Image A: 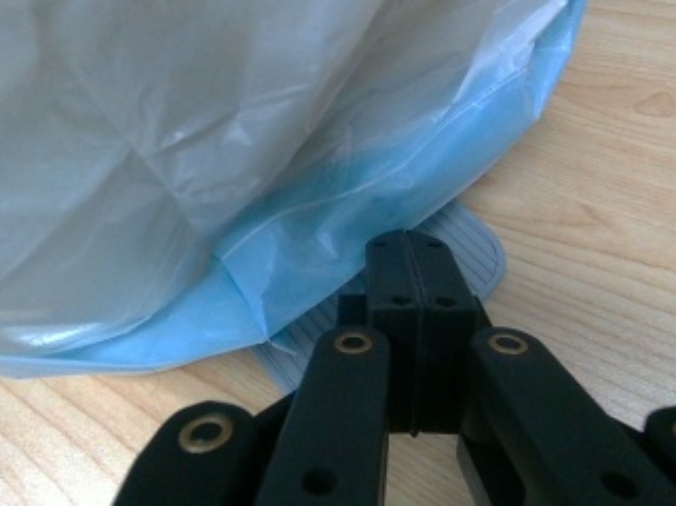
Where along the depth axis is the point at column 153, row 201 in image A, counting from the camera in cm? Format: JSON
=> {"result_cm": 7.0}
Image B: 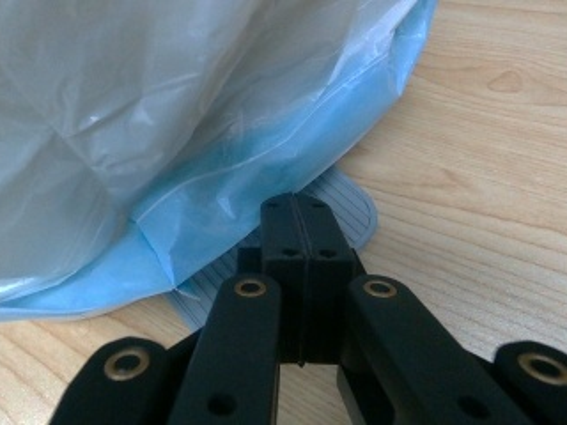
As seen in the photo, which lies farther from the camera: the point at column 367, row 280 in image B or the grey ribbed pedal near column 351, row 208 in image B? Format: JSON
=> {"result": "grey ribbed pedal near column 351, row 208 in image B"}
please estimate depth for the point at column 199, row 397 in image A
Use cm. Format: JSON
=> {"result_cm": 12.0}
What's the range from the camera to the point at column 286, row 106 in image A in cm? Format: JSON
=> {"result_cm": 6.5}
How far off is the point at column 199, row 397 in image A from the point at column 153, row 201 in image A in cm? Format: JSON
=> {"result_cm": 6.8}
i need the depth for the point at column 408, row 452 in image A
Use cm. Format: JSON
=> {"result_cm": 10.5}
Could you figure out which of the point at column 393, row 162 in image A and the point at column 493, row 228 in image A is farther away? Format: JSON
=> {"result": "point at column 493, row 228 in image A"}
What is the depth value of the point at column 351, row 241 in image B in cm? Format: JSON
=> {"result_cm": 12.6}
